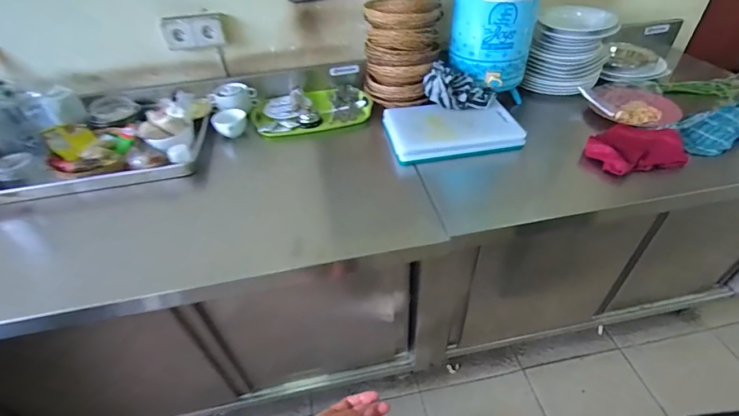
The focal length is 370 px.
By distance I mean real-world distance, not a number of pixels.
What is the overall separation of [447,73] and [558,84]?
417mm

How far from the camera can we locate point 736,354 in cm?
133.7

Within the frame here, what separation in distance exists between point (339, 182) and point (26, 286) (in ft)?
3.300

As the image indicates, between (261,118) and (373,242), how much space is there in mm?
612

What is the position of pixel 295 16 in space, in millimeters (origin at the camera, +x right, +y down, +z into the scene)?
(-236, -610, 1172)

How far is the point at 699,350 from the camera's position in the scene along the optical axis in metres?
1.350

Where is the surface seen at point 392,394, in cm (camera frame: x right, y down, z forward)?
(8.6, 68.5, 134.9)

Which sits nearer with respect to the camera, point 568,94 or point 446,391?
point 568,94

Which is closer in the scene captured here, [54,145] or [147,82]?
[54,145]

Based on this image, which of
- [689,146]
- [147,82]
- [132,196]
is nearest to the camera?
[689,146]

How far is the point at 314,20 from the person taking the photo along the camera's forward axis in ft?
3.957

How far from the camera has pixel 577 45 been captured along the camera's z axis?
1.126 metres

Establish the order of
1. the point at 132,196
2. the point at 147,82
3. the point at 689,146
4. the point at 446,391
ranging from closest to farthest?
the point at 689,146
the point at 132,196
the point at 147,82
the point at 446,391

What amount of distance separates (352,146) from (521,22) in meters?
0.604

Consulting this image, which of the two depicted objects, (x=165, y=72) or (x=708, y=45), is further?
(x=708, y=45)

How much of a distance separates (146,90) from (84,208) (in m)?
0.434

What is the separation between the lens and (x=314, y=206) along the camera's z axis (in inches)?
56.73

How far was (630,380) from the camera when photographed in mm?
1255

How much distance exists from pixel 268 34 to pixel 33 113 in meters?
0.839

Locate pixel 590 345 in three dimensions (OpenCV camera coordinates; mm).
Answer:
(847, 528, 1409)

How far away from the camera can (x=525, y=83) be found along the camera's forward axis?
1.148 meters

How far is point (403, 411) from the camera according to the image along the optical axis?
4.222 ft

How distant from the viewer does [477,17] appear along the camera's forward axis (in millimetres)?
1005
